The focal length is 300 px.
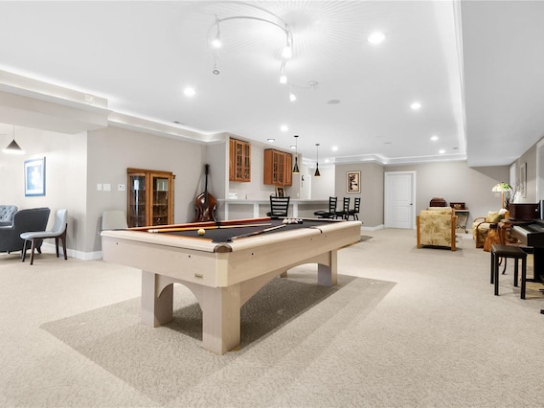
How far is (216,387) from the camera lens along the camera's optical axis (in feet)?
5.41

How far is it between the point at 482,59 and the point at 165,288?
3.29m

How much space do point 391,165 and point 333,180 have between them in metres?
2.58

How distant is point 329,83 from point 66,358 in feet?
12.6

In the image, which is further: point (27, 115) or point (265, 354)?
point (27, 115)

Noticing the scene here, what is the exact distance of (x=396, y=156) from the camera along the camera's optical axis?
33.2 feet

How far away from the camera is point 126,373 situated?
5.90 ft

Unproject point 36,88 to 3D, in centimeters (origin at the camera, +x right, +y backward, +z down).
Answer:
(-308, -413, -152)

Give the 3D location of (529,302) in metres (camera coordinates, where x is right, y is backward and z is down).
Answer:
(2.53, -2.90, 0.96)

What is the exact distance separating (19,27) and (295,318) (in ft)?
11.7

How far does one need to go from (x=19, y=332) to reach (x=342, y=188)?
370 inches

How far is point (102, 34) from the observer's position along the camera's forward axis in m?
2.91

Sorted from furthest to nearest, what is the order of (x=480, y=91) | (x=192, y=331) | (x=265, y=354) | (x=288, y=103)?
(x=288, y=103)
(x=480, y=91)
(x=192, y=331)
(x=265, y=354)

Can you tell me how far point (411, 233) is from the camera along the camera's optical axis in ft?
29.6

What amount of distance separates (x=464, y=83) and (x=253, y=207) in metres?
4.42

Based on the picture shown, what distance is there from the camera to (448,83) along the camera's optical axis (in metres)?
3.85

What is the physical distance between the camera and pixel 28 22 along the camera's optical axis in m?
2.76

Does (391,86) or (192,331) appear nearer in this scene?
(192,331)

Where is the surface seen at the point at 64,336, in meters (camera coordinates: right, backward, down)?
(-1.51, -2.29, 0.97)

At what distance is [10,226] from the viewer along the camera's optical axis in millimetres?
5709

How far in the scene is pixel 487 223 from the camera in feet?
20.6

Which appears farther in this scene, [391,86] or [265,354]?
[391,86]

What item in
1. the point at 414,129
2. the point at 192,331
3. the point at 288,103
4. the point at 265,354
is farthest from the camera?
the point at 414,129
